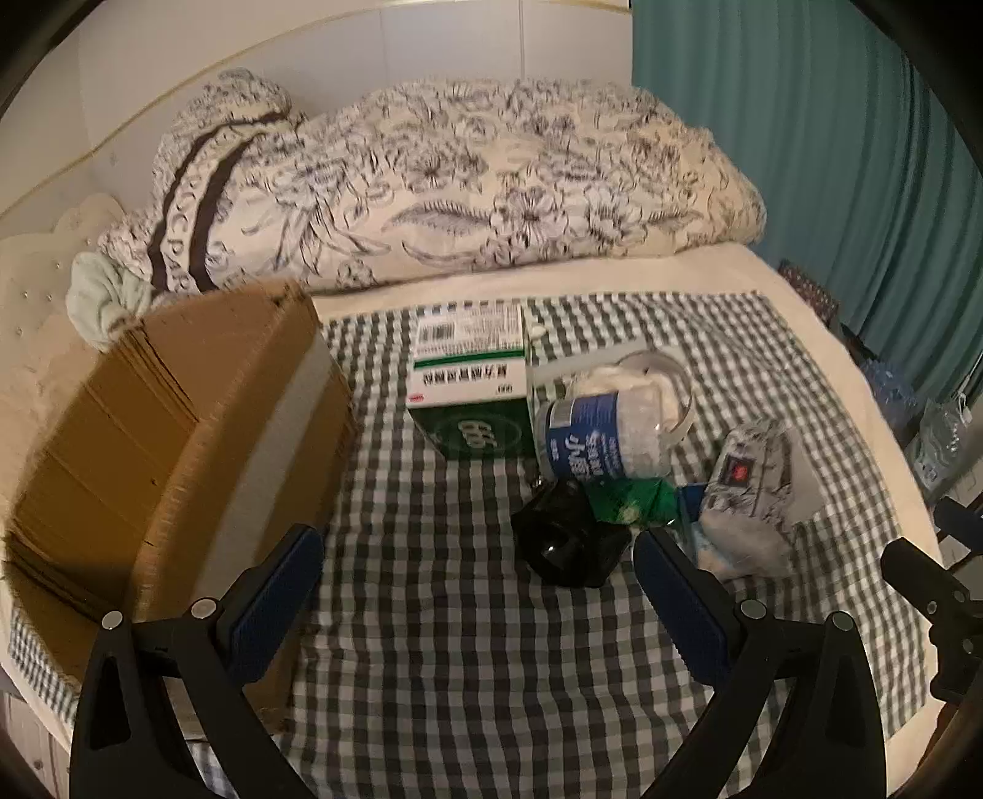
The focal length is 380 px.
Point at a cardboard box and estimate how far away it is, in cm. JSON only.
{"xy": [469, 389], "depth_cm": 22.9}
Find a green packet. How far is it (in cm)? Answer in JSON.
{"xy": [643, 503], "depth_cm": 23.5}
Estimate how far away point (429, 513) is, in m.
0.276
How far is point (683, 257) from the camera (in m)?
0.500
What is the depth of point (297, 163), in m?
0.393
